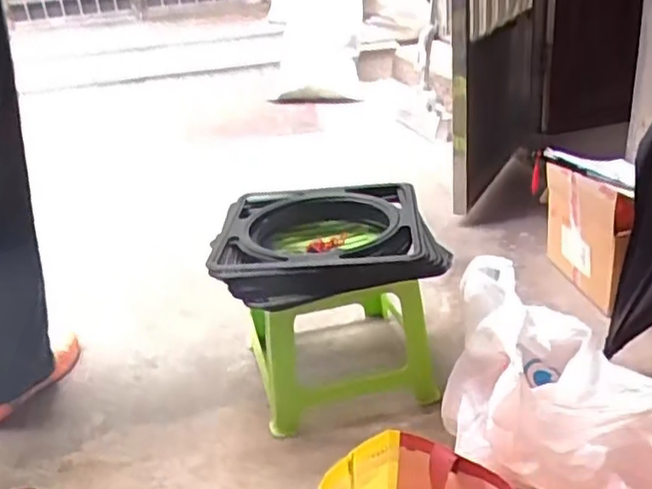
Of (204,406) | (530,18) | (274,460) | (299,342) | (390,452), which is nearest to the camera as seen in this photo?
(390,452)

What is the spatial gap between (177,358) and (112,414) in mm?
190

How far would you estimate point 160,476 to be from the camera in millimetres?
1053

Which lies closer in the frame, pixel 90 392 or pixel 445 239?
pixel 90 392

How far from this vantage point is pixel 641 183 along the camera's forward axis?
100.5 cm

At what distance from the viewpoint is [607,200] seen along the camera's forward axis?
1214 mm

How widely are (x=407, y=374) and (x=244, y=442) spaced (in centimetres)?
29.6

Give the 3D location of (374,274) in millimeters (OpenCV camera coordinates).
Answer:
(70, 43, 954)

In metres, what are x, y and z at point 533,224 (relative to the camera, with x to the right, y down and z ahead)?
(0.505, -0.049, 1.614)

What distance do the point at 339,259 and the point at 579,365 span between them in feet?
1.139

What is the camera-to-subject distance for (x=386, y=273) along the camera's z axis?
95.2 centimetres

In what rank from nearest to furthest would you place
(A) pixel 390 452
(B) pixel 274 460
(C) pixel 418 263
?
(A) pixel 390 452, (C) pixel 418 263, (B) pixel 274 460

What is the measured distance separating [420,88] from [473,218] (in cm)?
61.3

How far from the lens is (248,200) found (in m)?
1.229

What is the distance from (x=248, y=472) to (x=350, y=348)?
1.160 feet

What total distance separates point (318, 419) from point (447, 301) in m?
0.410

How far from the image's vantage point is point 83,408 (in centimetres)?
125.6

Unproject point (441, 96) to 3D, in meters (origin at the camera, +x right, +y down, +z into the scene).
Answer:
(0.379, -0.488, 2.191)

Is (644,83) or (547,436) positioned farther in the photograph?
(644,83)

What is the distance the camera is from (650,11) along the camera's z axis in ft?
3.842

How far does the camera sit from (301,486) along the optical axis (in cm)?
100.9

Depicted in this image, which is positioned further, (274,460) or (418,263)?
(274,460)

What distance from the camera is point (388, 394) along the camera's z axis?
3.714 feet
